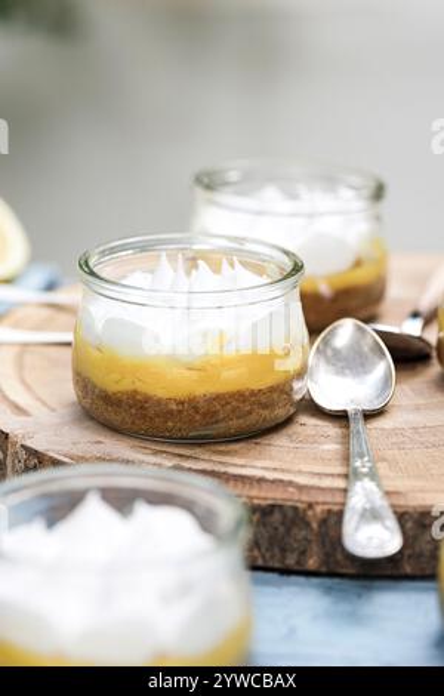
distance camera to the dessert jar in foreground @ (191, 336): 65.1cm
max dimension of the yellow lemon curd layer @ (182, 372): 7.8cm
the spoon bowl @ (351, 369) - width: 3.2cm
width (the dessert jar in foreground @ (191, 336)): 8.2cm
